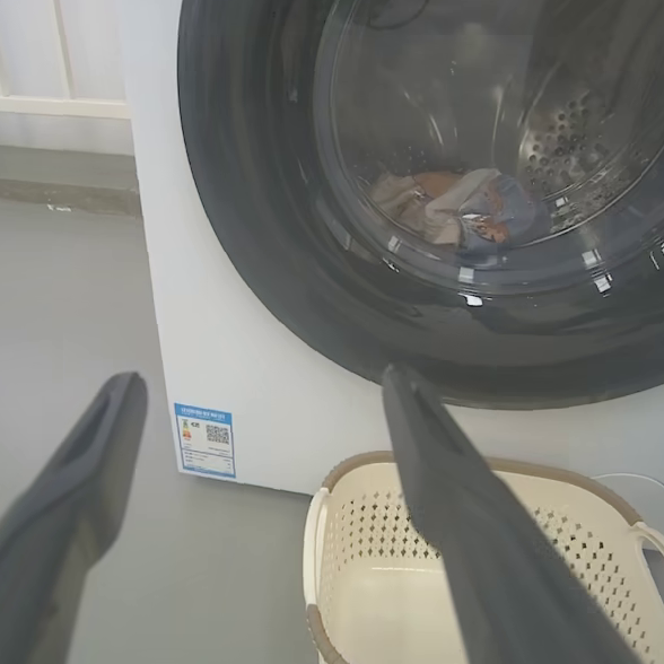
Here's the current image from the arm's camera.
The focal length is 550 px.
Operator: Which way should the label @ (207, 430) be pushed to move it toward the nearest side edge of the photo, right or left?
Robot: Left
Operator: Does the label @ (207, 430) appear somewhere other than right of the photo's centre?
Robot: Yes
